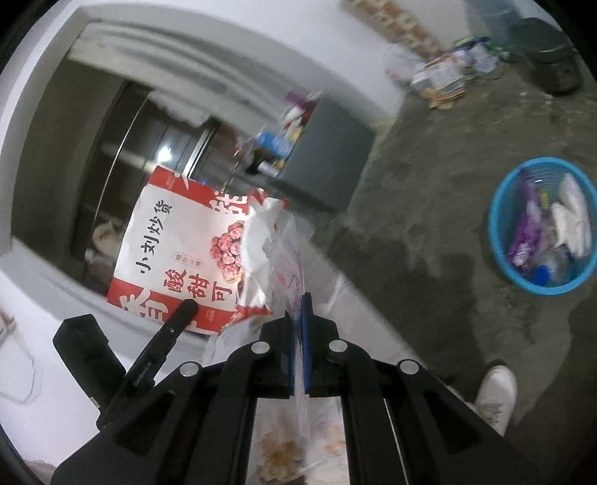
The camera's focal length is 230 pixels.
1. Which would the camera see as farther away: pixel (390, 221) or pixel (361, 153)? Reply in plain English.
Pixel (361, 153) is deeper.
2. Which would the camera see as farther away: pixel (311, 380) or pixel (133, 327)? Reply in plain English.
Pixel (133, 327) is deeper.
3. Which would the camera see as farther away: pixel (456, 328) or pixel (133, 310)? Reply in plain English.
Pixel (456, 328) is deeper.
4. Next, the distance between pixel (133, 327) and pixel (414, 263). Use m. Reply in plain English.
Approximately 1.792 meters.
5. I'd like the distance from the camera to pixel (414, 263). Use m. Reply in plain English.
It's 0.707 meters away.
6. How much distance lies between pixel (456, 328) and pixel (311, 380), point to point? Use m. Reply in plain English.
0.623 meters
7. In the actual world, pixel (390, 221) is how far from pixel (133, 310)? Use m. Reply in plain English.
I'd say 0.923 meters.
